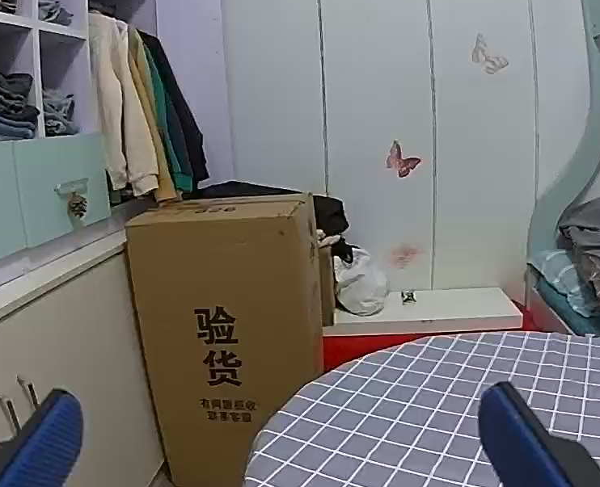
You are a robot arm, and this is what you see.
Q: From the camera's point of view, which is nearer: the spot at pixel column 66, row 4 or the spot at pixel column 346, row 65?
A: the spot at pixel column 66, row 4
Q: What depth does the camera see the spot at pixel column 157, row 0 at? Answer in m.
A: 1.66 metres
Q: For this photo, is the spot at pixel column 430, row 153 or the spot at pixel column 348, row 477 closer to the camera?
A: the spot at pixel column 348, row 477
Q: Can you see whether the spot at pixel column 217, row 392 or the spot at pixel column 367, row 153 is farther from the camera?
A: the spot at pixel column 367, row 153
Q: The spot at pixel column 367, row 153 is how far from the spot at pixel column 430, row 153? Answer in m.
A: 0.24 metres
